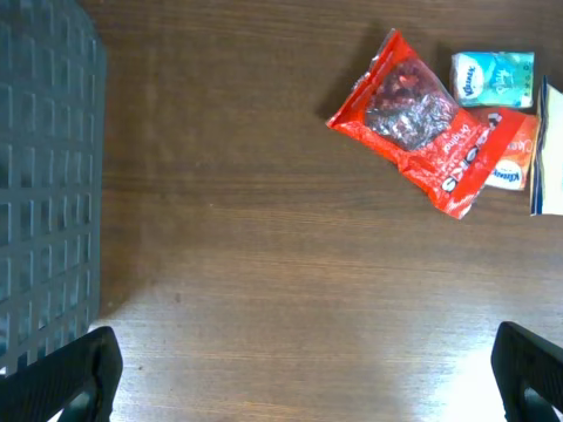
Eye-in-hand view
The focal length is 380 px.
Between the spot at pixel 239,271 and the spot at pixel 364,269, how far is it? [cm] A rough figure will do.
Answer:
13
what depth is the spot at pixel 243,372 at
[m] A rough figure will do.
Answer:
0.42
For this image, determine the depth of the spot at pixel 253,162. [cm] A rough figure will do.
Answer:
41
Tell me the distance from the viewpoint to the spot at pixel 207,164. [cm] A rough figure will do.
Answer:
41
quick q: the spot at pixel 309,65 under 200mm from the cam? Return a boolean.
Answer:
False
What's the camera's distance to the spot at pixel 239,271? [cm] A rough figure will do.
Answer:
42
